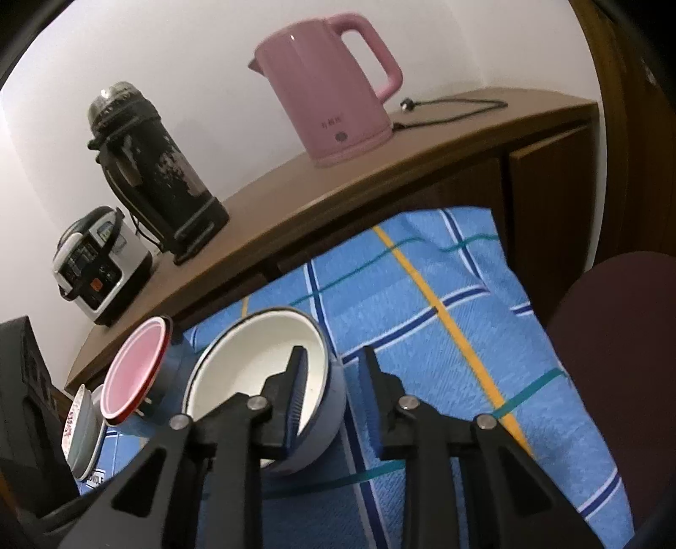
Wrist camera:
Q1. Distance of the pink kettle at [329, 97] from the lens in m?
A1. 0.285 metres.

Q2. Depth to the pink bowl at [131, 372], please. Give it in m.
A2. 0.212 metres.

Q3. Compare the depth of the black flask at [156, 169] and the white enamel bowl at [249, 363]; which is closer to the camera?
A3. The white enamel bowl.

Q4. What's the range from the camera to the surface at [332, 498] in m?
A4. 0.105 metres.

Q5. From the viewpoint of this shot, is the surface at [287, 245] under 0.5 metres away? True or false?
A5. True.

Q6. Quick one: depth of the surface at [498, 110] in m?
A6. 0.270 metres.

